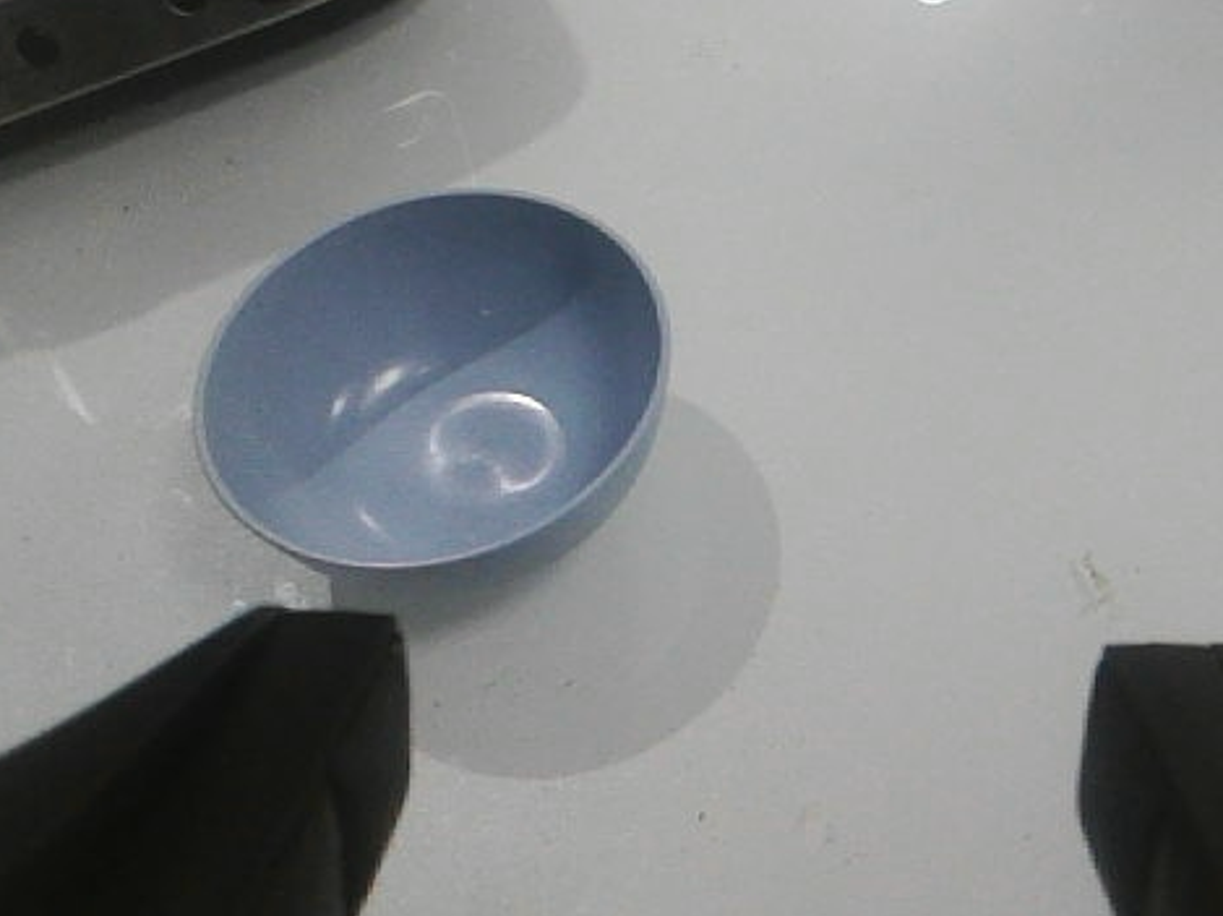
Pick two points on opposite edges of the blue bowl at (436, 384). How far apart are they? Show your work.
Physical size: about 13.2 cm
Edge pixels: (202, 381), (663, 381)
Size in the image = 663 - 202 = 461 px
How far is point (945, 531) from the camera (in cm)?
38.8
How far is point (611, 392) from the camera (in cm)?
40.2
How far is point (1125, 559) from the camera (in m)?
0.378
